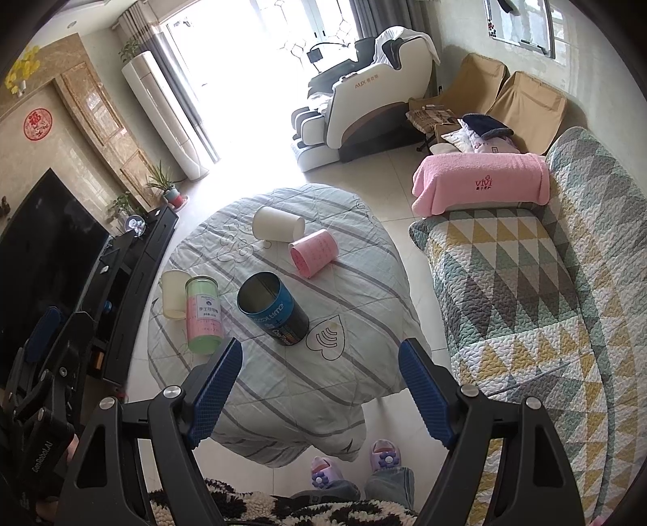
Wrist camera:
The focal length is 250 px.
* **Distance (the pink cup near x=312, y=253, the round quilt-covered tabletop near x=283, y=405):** 9 inches
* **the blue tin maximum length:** 5 inches
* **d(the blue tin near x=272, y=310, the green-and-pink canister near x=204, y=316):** 6 inches
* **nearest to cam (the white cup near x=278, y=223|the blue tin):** The blue tin
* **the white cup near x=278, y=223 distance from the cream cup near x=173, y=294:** 10 inches
